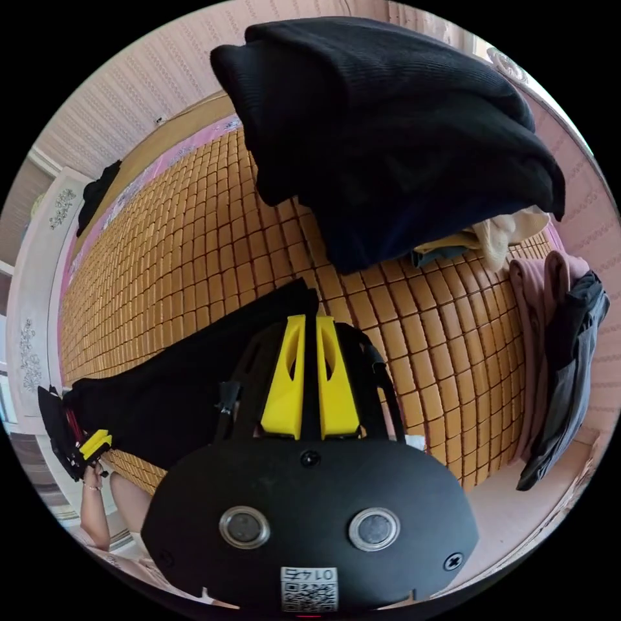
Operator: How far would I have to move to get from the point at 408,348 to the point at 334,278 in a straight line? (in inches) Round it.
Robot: Approximately 5 in.
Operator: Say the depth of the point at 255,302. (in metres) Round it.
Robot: About 0.22 m from the camera.
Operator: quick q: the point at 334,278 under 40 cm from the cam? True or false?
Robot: true
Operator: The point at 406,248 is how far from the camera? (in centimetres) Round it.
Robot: It's 11 cm away.
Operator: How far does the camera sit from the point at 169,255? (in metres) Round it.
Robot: It's 0.26 m away.
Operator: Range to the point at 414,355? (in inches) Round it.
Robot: Roughly 7 in from the viewpoint.
